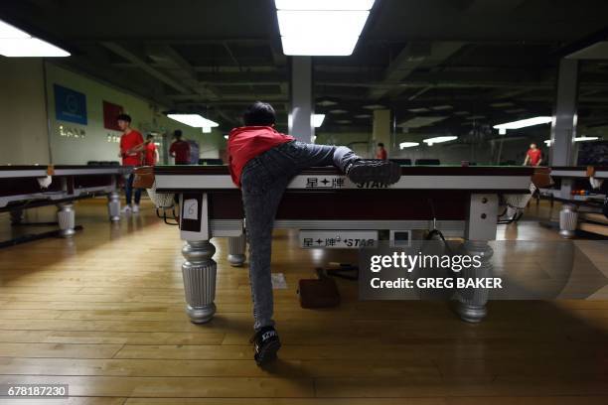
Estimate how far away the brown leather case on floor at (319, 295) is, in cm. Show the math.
Edges: (297, 292), (339, 292)
Actual size ~ 29.0 cm
Size in the image = 339 - 297 = 42 px
Focal length ~ 340 px
Distance from the camera = focal length * actual size / size in the image = 340 * 29.0 / 42 = 234.8 cm
